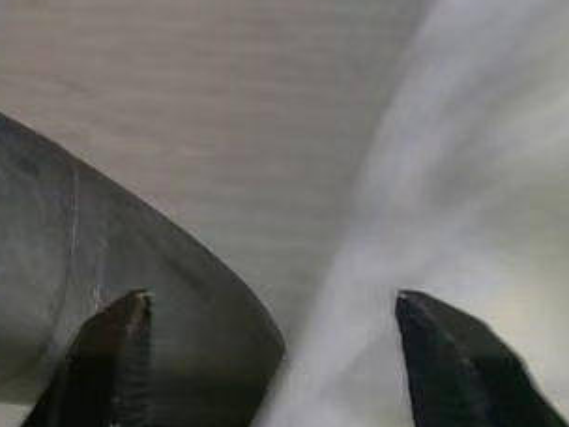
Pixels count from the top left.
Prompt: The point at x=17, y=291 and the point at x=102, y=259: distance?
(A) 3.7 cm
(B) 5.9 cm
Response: (A)

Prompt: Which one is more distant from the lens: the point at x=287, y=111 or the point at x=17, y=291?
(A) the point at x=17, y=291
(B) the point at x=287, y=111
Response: (B)

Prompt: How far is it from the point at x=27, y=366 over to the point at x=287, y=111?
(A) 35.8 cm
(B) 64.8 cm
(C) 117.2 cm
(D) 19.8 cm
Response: (B)

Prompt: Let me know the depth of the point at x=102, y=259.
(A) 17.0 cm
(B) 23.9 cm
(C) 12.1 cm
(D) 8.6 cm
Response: (B)

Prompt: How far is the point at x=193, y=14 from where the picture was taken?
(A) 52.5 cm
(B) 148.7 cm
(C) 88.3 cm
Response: (C)

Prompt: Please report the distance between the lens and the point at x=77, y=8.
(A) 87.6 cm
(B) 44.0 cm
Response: (A)

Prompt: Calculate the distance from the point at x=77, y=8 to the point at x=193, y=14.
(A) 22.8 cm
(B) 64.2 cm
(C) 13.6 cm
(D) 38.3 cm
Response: (C)

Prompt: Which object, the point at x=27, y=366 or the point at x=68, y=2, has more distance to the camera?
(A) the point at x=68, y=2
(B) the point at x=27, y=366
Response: (A)

